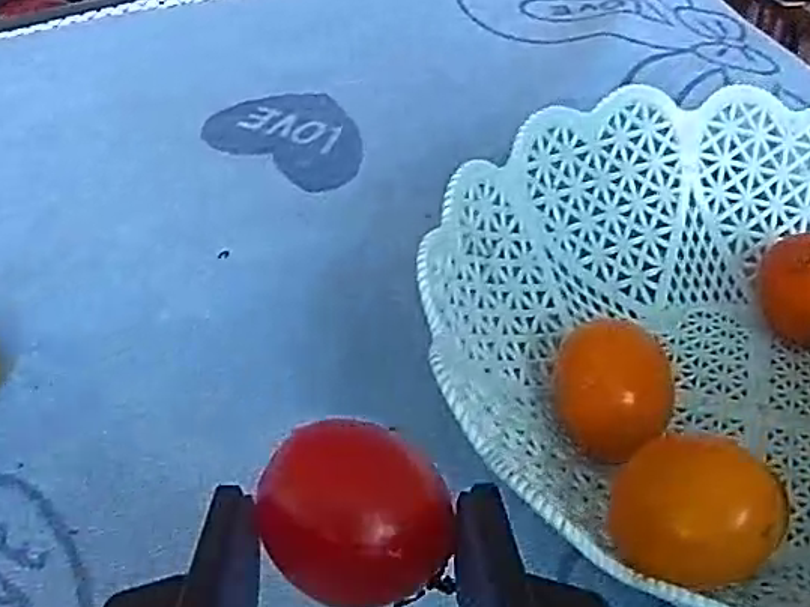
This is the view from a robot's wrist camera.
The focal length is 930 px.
Question: Is the basket seen at column 645, row 211's pixel x-coordinate greater than half the image width? Return JSON.
Answer: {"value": "yes"}

Question: One statement says the basket seen at column 645, row 211 is right of the image centre; another says it is left. Which should be accepted, the second or the first? Return JSON.
Answer: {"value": "the first"}

